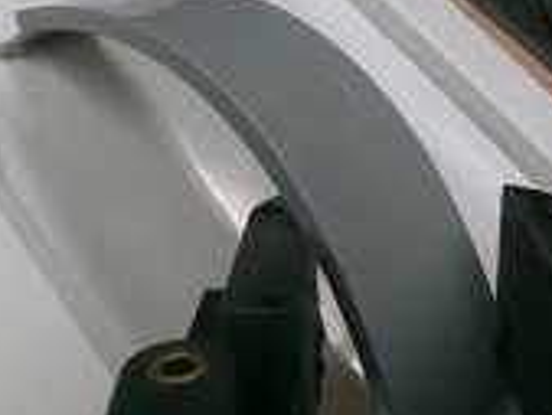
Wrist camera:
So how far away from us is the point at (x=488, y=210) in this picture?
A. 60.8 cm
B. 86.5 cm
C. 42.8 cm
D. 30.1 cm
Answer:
D. 30.1 cm
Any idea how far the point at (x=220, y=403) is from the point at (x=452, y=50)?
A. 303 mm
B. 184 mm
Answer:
A. 303 mm
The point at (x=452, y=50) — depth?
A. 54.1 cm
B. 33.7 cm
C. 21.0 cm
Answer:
B. 33.7 cm
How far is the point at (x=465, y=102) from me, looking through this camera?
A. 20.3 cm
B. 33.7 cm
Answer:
B. 33.7 cm
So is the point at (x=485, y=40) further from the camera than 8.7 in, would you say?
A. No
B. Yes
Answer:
B. Yes
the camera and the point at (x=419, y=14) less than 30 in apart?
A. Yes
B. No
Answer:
A. Yes
